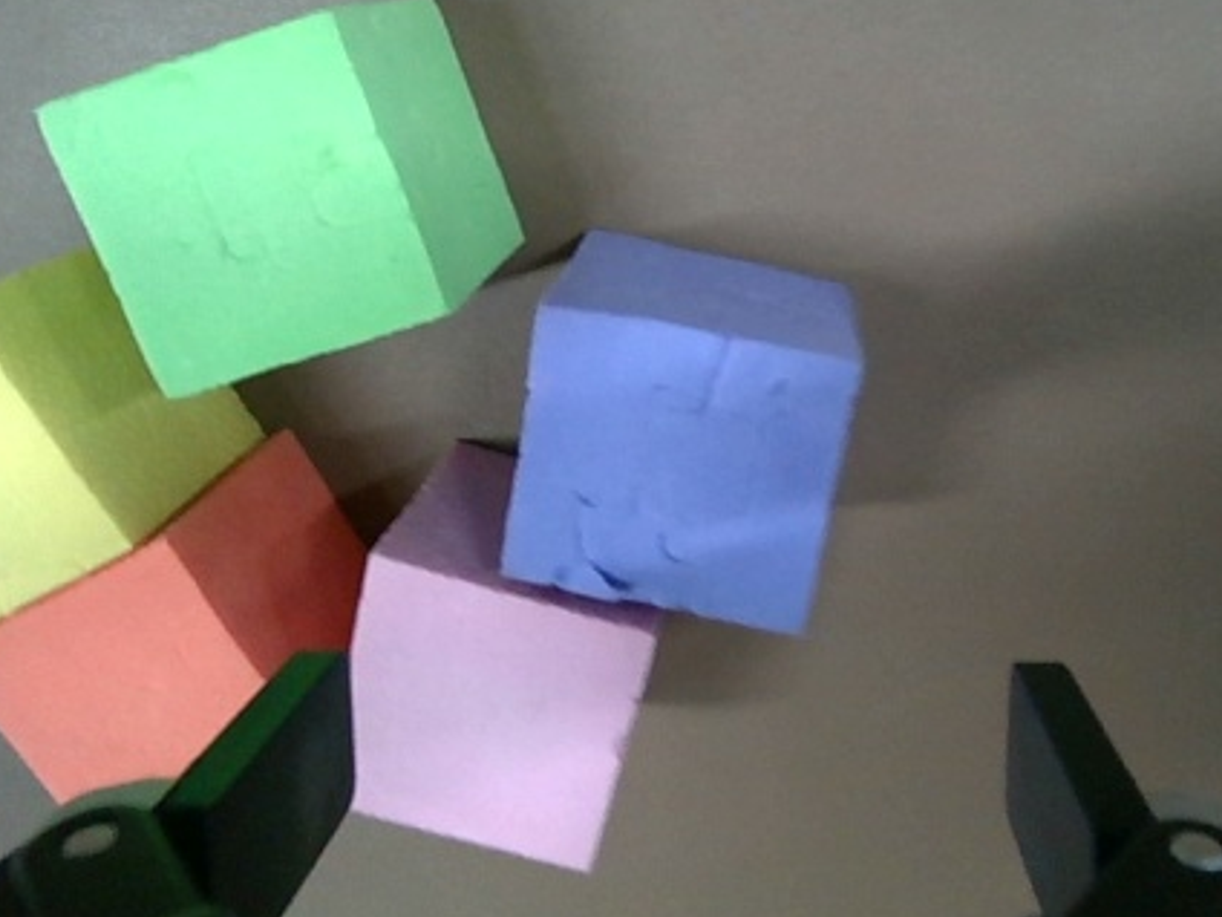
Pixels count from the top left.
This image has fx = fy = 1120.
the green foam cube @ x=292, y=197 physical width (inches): 3
